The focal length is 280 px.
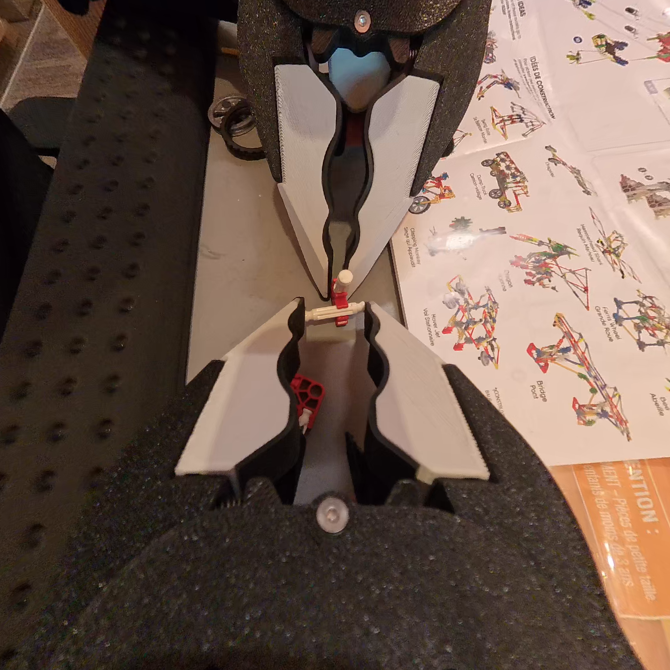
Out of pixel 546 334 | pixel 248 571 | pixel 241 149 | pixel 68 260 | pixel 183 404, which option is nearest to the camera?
pixel 248 571

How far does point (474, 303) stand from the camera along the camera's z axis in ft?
0.490

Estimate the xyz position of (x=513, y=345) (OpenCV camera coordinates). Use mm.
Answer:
(89, 5, 140)

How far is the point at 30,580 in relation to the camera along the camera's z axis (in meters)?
0.116

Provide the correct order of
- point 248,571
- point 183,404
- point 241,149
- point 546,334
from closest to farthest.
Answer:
point 248,571
point 183,404
point 546,334
point 241,149

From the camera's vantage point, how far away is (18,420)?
137 millimetres

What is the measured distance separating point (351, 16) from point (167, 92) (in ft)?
0.591

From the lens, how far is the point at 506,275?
15.3 centimetres

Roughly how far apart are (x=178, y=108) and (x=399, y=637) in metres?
0.289

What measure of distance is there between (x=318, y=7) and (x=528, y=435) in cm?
18.7

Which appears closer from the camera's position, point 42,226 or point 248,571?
point 248,571

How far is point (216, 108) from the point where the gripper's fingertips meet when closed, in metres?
0.199

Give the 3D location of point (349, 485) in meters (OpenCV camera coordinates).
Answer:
(0.007, 0.075, 0.140)

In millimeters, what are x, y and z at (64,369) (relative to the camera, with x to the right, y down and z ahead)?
(-139, 18, 144)

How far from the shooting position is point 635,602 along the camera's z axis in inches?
4.26

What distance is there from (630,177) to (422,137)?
0.545 feet

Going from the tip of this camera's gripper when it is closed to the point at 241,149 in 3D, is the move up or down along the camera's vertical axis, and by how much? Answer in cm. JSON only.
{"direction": "up", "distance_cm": 11.8}

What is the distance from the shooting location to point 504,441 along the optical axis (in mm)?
69

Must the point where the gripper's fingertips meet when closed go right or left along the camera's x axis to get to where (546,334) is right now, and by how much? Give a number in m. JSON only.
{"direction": "right", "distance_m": 0.105}

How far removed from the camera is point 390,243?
169 mm

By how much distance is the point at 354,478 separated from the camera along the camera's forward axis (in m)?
0.140

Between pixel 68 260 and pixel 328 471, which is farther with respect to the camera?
pixel 68 260

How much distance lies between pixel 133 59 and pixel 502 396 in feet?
1.144

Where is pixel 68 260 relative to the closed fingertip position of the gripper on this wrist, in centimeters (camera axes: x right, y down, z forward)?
(-15.6, -2.9, 1.2)

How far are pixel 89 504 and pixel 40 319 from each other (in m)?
0.103

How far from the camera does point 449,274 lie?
0.156 m

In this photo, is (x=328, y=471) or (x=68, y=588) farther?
(x=328, y=471)
